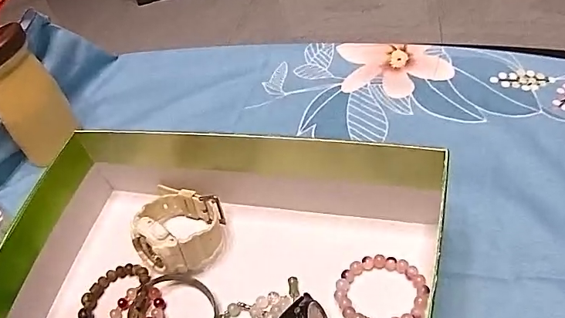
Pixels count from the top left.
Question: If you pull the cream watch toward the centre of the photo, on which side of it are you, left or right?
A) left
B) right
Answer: B

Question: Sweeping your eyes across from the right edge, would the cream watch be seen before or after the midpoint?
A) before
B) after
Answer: B

